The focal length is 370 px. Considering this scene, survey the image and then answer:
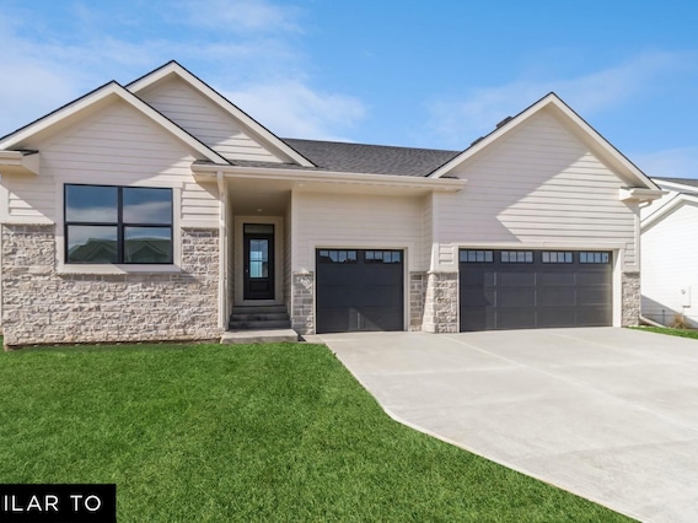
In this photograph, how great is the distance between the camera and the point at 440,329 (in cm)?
1000

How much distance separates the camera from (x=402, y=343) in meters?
8.55

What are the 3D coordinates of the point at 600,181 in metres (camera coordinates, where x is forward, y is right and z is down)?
(11.21, 7.46, -2.39)

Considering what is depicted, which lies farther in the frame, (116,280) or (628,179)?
(628,179)

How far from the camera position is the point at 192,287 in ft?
27.4

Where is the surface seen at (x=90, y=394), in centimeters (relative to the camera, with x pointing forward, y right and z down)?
(473, -340, 175)

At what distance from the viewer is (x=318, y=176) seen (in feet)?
29.0

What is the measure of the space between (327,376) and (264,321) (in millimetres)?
4725

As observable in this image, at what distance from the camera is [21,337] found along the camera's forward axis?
297 inches

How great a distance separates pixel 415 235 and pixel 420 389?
588 cm

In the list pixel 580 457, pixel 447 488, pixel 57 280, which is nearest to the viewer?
pixel 447 488

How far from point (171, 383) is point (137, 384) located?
0.46 metres

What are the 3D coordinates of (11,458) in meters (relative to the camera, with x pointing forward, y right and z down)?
(3.19, -3.01, 1.76)

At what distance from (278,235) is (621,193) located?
10.6 meters

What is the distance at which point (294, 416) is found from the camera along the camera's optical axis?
4.11 m

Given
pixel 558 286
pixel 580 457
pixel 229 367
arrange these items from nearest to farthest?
pixel 580 457 < pixel 229 367 < pixel 558 286

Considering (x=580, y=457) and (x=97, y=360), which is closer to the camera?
(x=580, y=457)

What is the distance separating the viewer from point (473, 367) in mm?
6516

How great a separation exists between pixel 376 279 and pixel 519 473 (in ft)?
24.0

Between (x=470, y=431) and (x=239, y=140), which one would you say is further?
(x=239, y=140)

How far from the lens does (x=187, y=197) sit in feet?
27.4

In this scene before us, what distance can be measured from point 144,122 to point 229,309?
4.89 meters

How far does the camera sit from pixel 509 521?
251 cm
